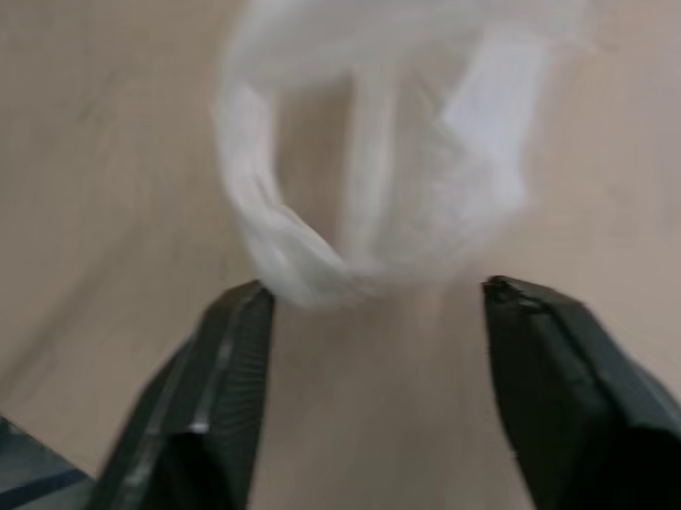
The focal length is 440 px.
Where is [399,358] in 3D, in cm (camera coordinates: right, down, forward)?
(1.3, 2.4, 9.9)

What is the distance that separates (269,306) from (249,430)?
2.2 cm

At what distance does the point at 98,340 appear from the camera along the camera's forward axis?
11.0 centimetres

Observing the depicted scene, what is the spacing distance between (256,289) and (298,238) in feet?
0.054

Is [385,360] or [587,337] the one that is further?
[385,360]

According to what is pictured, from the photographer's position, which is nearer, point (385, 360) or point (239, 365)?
point (239, 365)

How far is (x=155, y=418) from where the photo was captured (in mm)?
61

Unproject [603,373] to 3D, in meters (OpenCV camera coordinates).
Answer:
(0.038, 0.017, 0.063)

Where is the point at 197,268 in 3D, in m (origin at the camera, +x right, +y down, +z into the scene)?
(-0.036, 0.003, 0.109)

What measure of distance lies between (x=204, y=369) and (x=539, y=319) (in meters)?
0.056

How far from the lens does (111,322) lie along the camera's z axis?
0.365ft

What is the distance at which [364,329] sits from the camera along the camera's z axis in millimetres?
101

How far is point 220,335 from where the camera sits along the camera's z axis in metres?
0.071

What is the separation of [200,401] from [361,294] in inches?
1.83

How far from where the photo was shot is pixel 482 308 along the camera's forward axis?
10.0 centimetres

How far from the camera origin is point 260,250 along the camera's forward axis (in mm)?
94

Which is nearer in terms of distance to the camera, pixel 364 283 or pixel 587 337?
pixel 587 337

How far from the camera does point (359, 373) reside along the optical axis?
9.8 cm

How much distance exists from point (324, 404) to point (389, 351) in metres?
0.019

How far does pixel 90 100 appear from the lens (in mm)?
130
